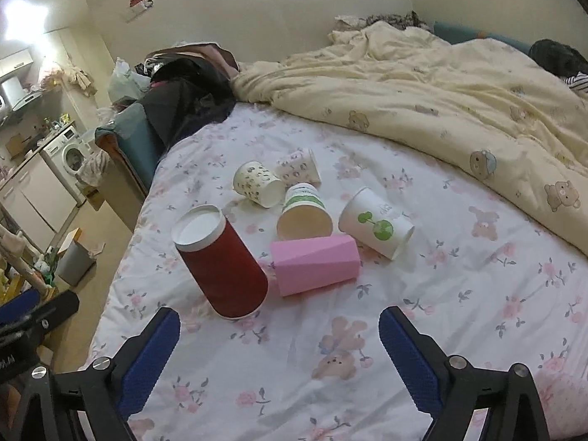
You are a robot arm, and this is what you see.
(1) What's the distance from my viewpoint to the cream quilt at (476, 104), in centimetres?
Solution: Roughly 39.0 cm
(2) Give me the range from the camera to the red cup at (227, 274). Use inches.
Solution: Roughly 10.4 in
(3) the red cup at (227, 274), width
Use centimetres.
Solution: Roughly 6.6 cm
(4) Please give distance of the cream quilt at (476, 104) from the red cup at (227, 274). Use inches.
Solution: Roughly 24.2 in
